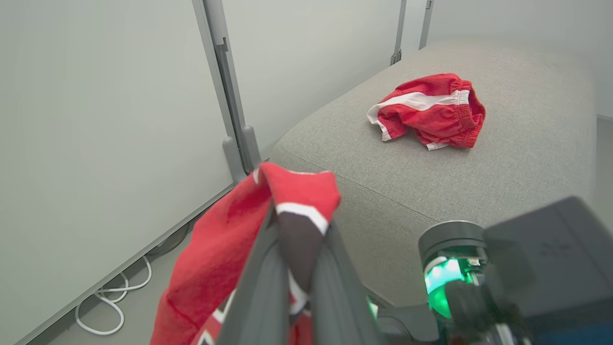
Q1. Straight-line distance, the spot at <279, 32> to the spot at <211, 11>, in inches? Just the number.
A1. 9.0

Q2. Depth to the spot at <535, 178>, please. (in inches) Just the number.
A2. 15.9

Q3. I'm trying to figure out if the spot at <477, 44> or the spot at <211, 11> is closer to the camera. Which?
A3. spot at <211, 11>

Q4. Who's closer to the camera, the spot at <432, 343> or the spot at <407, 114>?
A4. spot at <432, 343>

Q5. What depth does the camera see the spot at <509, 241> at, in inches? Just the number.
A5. 2.8

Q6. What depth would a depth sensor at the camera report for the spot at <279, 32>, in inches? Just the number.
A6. 31.2

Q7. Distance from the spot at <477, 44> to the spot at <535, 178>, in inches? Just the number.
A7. 30.5

